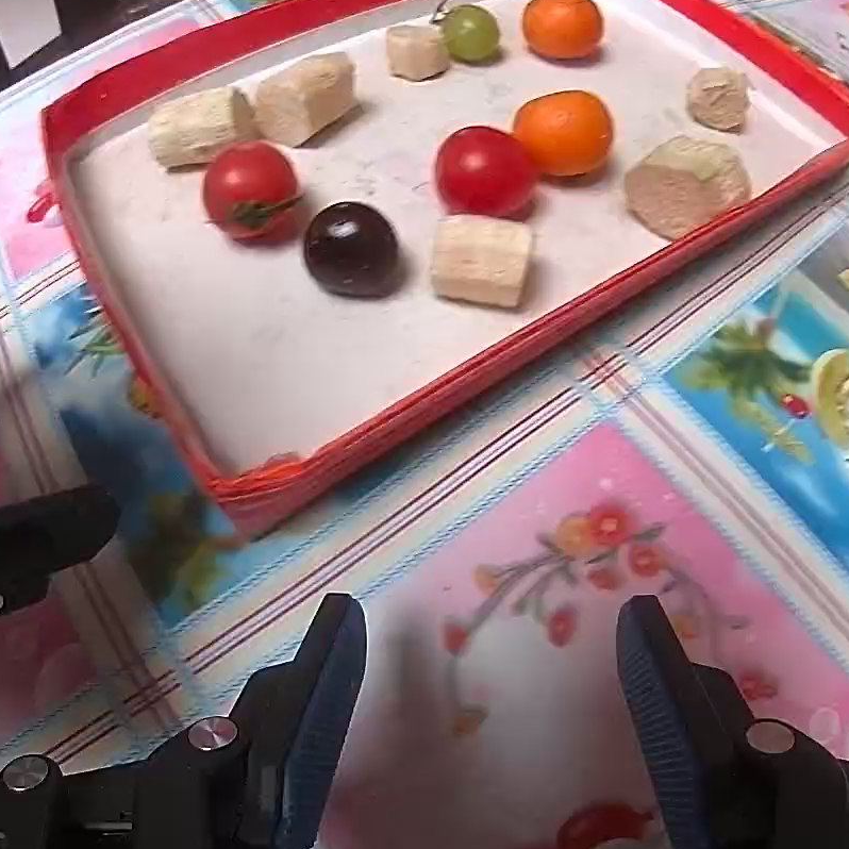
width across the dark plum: 0.028 meters.
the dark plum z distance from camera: 0.167 meters.
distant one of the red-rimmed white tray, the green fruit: The green fruit.
